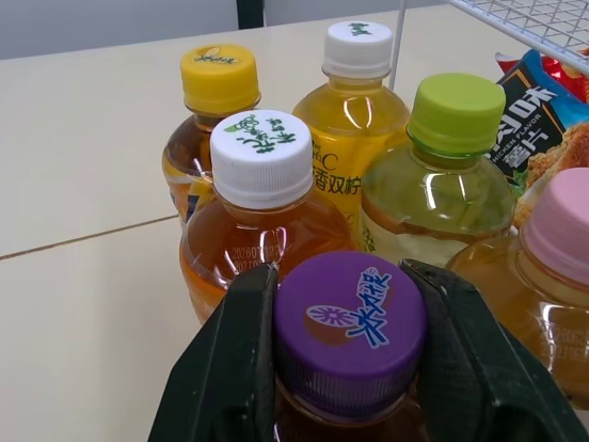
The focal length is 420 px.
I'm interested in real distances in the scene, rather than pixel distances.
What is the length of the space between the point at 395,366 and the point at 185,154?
0.136 meters

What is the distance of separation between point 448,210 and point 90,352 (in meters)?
0.199

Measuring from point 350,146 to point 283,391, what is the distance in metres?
0.130

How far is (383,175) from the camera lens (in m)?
0.161

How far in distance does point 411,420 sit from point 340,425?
0.053 ft

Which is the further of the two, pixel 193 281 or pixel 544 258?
pixel 193 281

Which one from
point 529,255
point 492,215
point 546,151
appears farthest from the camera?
point 546,151

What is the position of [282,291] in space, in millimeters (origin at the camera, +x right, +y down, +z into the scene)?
(-2, 14, 83)

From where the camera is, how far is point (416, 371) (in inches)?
3.07

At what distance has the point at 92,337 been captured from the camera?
0.234m

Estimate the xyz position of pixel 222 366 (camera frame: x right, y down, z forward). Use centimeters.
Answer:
(-1.1, 2.2, 6.2)

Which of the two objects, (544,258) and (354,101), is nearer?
(544,258)

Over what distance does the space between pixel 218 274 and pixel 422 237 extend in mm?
75

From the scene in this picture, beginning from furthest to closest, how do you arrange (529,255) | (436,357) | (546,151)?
(546,151), (529,255), (436,357)

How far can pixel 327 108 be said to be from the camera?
19.3 cm

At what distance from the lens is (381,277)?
8.4 cm

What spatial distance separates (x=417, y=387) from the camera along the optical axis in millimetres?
81

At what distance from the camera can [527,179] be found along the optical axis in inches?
9.34

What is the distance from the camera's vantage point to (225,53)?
16.5 centimetres

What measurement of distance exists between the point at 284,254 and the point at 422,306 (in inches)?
2.17

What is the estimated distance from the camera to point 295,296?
8.2 cm

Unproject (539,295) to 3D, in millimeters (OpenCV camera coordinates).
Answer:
(62, 19, 103)

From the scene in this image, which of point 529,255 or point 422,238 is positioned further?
point 422,238
